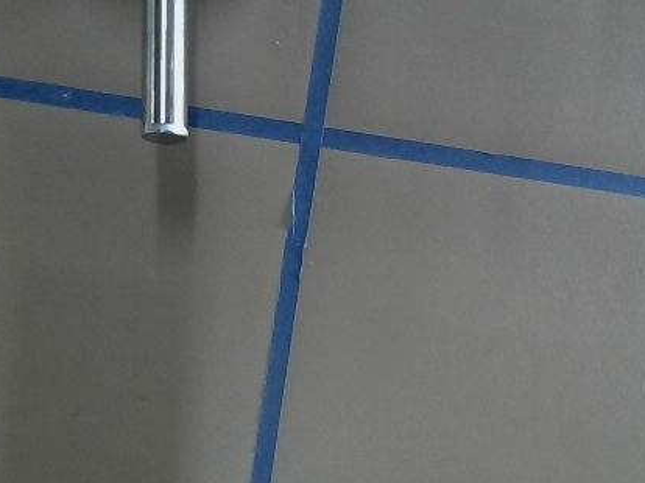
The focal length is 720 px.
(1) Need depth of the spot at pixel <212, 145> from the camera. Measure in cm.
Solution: 35
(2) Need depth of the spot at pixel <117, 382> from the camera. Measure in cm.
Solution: 35
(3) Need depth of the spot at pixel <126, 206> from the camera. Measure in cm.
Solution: 35
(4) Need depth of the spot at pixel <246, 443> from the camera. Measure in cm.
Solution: 35
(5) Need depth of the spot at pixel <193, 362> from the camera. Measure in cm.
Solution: 35
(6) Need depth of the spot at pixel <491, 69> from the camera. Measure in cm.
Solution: 35
